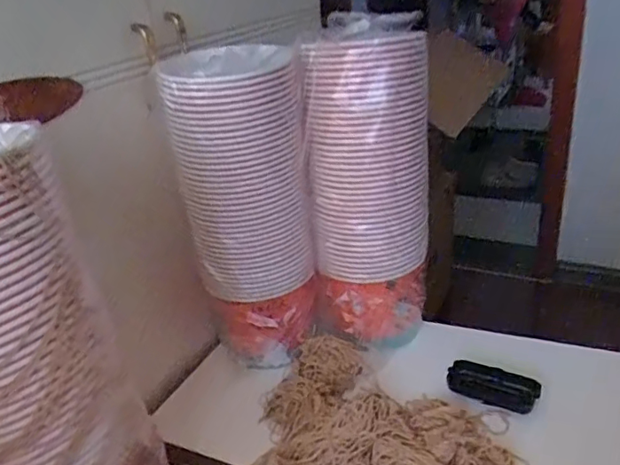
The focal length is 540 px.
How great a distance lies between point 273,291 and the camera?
75.8 cm

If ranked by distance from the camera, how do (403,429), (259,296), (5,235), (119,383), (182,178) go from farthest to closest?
(259,296)
(182,178)
(403,429)
(119,383)
(5,235)

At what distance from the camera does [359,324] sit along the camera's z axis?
77.8 centimetres

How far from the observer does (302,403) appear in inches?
26.63

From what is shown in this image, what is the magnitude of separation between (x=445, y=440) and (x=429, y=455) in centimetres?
2.7

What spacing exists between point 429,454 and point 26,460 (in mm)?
381

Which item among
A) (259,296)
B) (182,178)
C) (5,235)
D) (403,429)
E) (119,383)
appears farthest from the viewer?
(259,296)

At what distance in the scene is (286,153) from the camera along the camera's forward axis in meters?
0.672

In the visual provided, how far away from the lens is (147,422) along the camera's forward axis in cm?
52.1

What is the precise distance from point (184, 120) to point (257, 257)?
0.691 feet

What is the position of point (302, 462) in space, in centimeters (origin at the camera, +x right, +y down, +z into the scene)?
(-0.8, 25.6, 60.4)

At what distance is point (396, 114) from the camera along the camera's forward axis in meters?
0.666

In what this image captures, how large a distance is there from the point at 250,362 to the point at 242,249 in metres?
0.192

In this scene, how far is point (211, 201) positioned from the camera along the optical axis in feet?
2.287

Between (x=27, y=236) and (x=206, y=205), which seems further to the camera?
(x=206, y=205)

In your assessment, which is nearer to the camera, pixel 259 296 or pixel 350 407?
pixel 350 407

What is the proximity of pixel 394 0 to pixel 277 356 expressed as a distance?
20.16 inches

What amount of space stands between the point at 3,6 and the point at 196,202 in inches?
16.52

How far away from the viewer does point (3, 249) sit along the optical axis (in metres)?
0.364

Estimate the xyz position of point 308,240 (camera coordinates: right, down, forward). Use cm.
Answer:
(-0.2, 1.1, 73.2)

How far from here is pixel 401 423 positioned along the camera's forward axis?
2.054 feet

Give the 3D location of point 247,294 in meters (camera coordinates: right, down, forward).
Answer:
(-0.087, 0.085, 0.748)

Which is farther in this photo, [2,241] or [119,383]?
[119,383]
